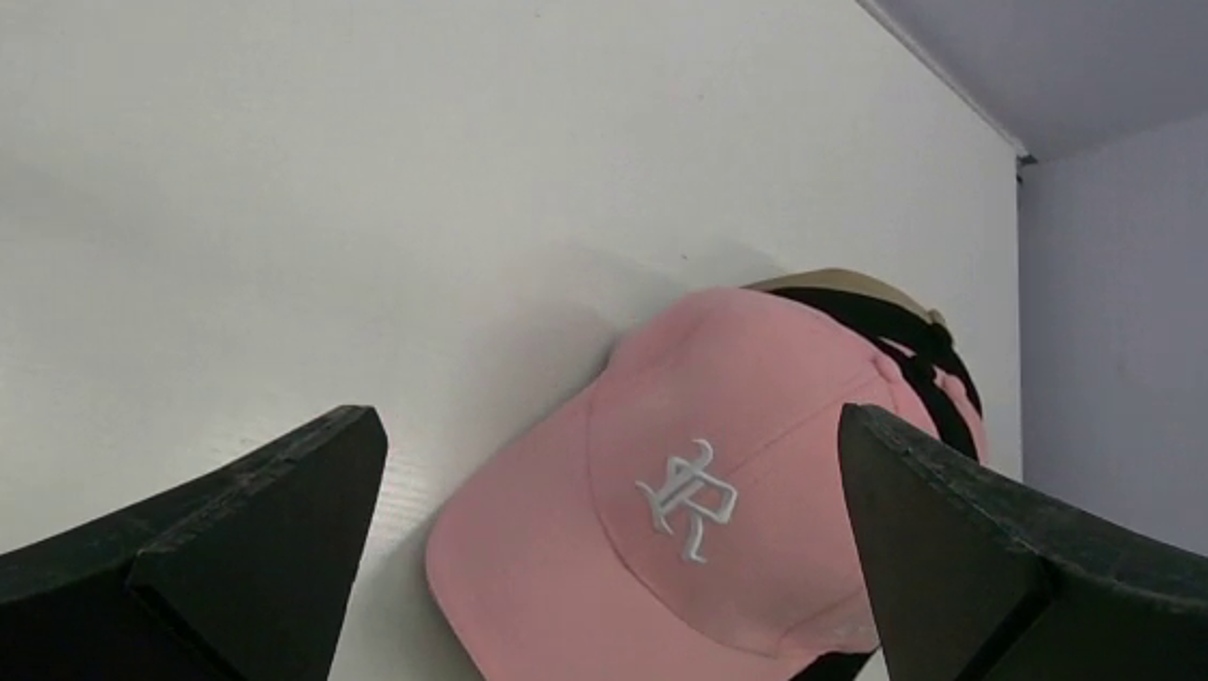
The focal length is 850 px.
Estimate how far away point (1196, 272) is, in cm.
77.5
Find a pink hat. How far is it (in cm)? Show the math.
Position in the image: (647, 561)
Edge pixels: (483, 671), (908, 387)
Size in pixels = √((908 - 483)² + (671 - 387)²) = 511 px
Actual size ≈ 22.1 cm
Distance = focal length · actual size / size in pixels = 850 · 22.1 / 511 = 36.8 cm
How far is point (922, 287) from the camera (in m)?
0.72
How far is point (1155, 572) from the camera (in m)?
0.07
